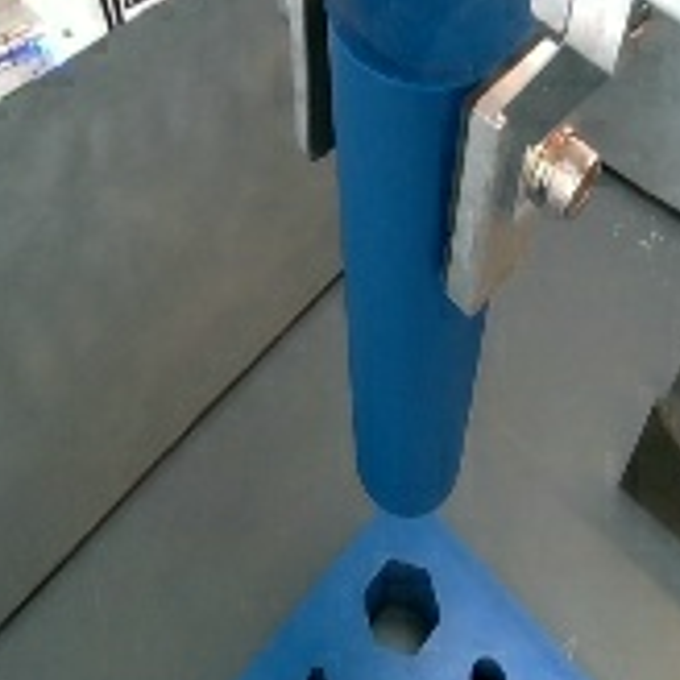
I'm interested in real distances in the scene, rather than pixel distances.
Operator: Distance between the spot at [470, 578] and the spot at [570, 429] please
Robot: Around 6.0 inches.
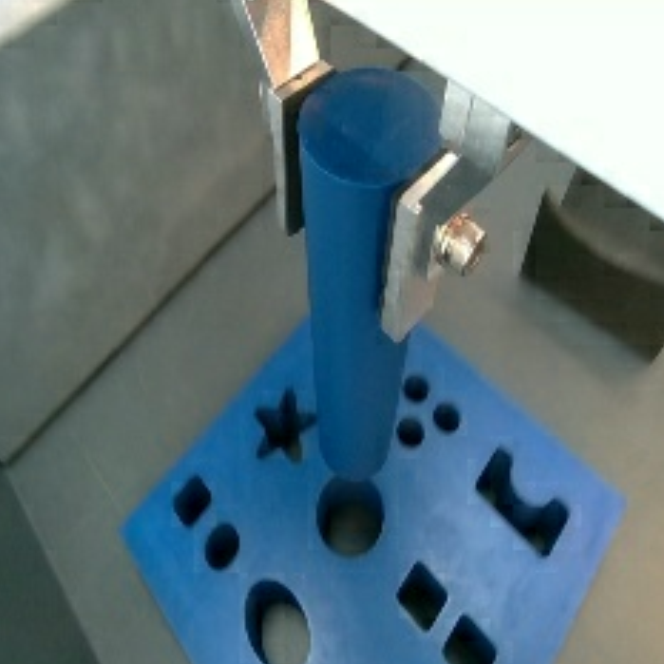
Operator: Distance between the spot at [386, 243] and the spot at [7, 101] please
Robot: Around 15.3 inches.
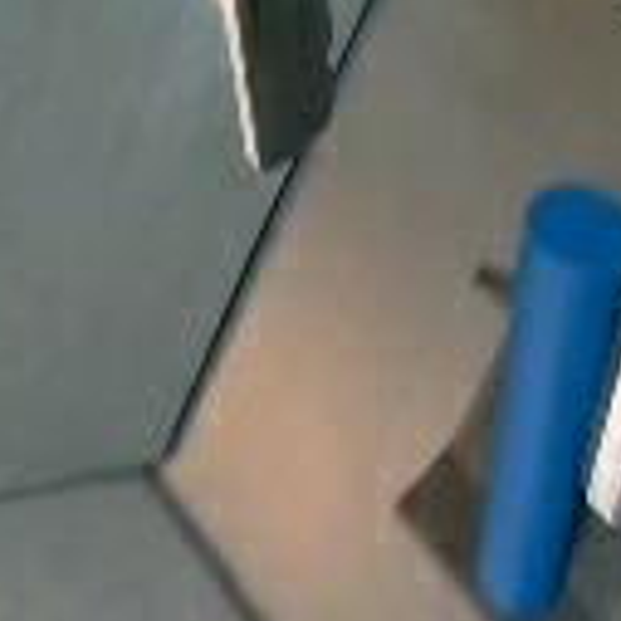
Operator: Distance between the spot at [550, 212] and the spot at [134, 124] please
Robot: Around 10.4 inches.
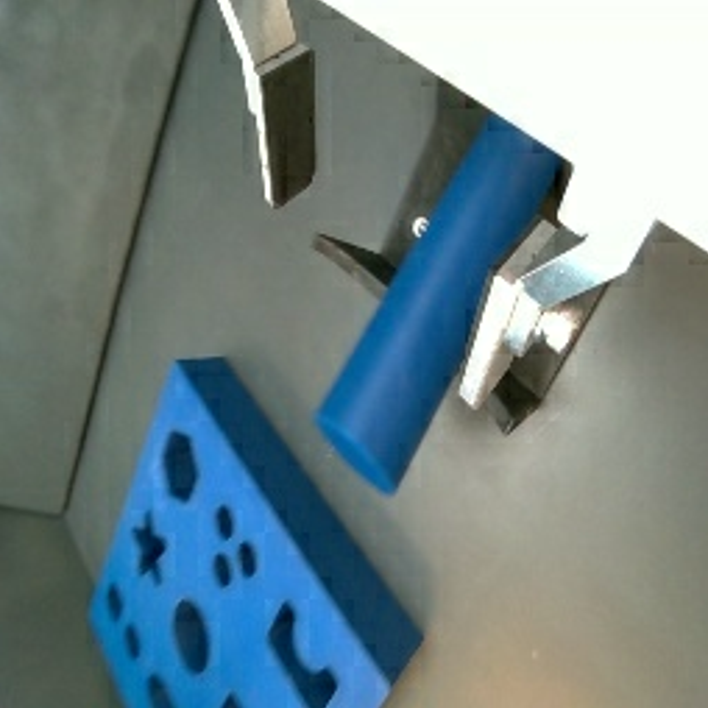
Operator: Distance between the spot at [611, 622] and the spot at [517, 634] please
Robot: Around 2.0 inches.
